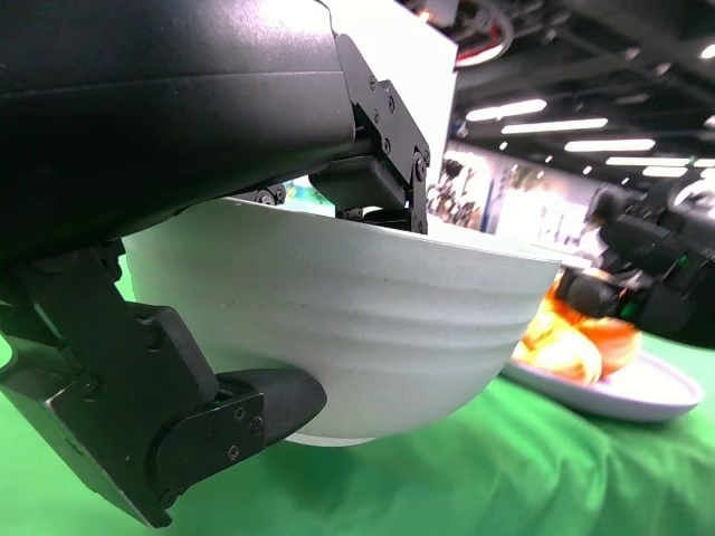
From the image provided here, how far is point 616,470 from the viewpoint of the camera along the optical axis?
0.884 ft

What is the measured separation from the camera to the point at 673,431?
0.331 m

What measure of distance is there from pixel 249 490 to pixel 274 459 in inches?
0.97

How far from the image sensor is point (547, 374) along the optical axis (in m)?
0.337

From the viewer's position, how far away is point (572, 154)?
582.8cm

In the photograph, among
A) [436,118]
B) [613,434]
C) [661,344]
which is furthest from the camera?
[436,118]

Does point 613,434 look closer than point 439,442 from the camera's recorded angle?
No

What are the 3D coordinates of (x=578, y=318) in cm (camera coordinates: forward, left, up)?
(39.7, -19.5, -4.5)

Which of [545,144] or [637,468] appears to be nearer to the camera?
[637,468]

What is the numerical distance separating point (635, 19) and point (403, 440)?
5.252 m

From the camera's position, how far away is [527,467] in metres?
0.253

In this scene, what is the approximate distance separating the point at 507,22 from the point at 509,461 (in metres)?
5.428

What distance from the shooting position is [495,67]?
541.7cm

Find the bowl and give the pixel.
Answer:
(358, 324)

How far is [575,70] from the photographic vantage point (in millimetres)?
5025

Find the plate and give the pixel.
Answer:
(609, 391)

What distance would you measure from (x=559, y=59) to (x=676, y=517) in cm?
568.7

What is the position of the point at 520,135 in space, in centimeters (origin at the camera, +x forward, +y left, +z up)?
(587.1, -209.2, 180.5)

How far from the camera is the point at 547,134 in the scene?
19.064 feet
